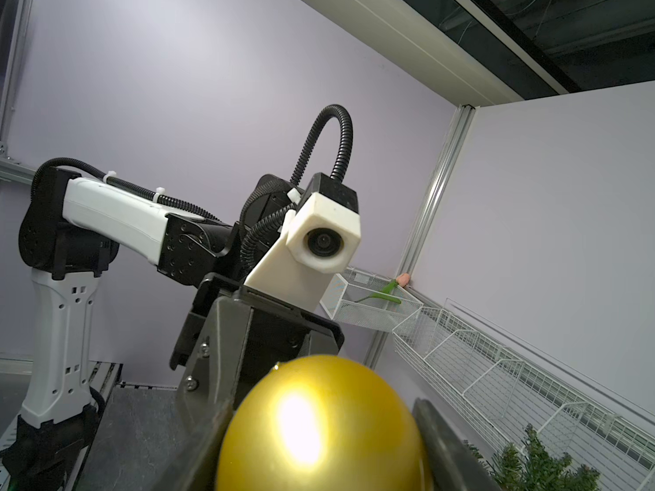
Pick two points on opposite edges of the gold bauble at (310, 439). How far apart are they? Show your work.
Physical size ≈ 4.9 cm
Edges: (223, 439), (421, 439)
Size in the image = 421 - 223 = 198 px
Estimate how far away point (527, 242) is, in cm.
67.2
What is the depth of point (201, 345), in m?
0.153
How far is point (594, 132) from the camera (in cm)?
60.8
